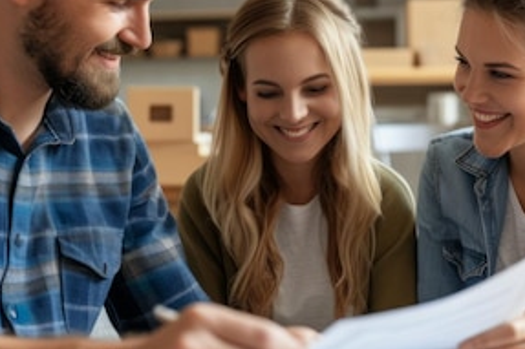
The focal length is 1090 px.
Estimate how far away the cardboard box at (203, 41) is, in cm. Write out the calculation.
Endpoints: (185, 41), (221, 41)
Physical size ≈ 27.4 cm
Size in pixels = 221 - 185 = 36 px
Depth = focal length * physical size / size in pixels = 1090 * 27.4 / 36 = 829.6 cm
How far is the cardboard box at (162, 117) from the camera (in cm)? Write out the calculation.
Endpoints: (126, 104), (200, 104)
Physical size ≈ 16.9 cm
Size in pixels = 200 - 126 = 74 px
Depth = focal length * physical size / size in pixels = 1090 * 16.9 / 74 = 248.9 cm
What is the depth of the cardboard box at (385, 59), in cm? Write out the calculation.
Endpoints: (363, 58), (415, 57)
Physical size ≈ 19.6 cm
Size in pixels = sqrt((415 - 363)^2 + (58 - 57)^2) = 52 px
Depth = focal length * physical size / size in pixels = 1090 * 19.6 / 52 = 410.8 cm
